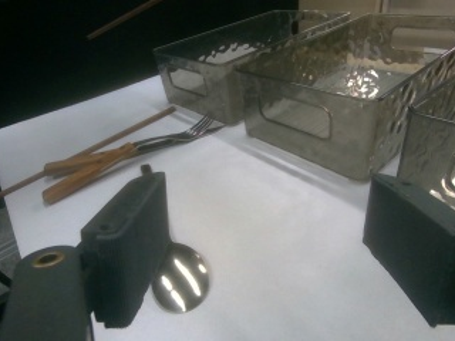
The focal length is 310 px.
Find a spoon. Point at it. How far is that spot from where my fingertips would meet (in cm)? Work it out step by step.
Where the fingertips would meet: at (262, 188), depth: about 11.2 cm
Spoon: at (181, 282), depth: about 20.6 cm
Ahead = object depth - fingertip depth = 20.6 - 11.2 = 9.4 cm
Right of the fingertips: about -4.7 cm
Down from the fingertips: about 6.8 cm
Distance = sqrt(ahead^2 + right^2 + down^2) = sqrt(9.4^2 + (-4.7)^2 + 6.8^2) = 12.5 cm
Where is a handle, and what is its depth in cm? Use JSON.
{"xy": [87, 174], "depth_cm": 30.7}
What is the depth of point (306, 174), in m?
0.284
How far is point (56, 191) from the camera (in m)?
0.295
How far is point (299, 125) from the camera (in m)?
0.281
